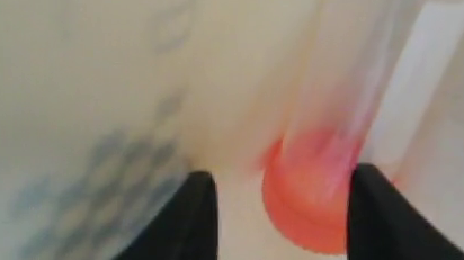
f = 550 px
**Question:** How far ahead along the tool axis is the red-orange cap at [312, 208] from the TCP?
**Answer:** Along where the gripper points, the separation between its tips and the red-orange cap at [312, 208] is 24 mm.

